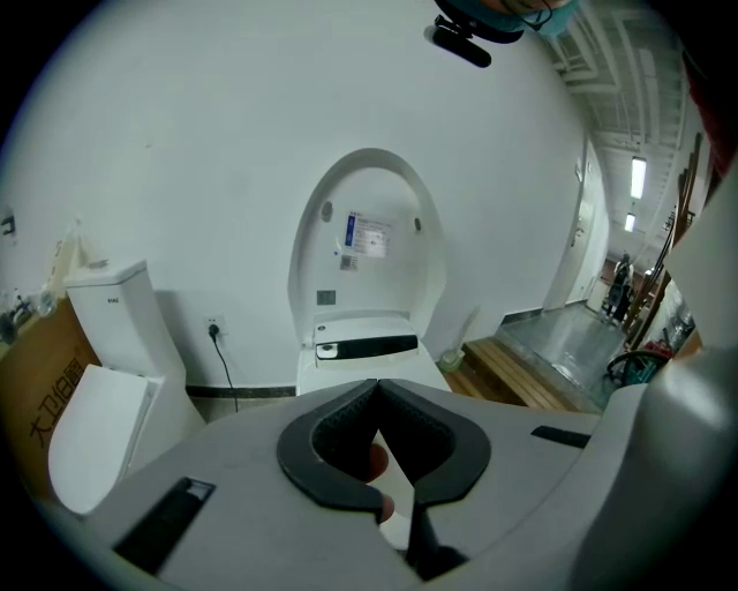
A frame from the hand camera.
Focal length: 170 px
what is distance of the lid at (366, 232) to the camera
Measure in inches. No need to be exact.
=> Approximately 18 inches
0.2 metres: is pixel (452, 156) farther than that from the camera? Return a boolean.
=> True
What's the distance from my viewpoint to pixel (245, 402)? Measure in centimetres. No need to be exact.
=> Approximately 65 centimetres
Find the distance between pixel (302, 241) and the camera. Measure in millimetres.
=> Approximately 399 millimetres
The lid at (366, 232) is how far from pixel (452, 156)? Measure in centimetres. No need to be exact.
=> Approximately 44 centimetres
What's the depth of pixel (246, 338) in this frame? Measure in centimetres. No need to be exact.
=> Approximately 57 centimetres
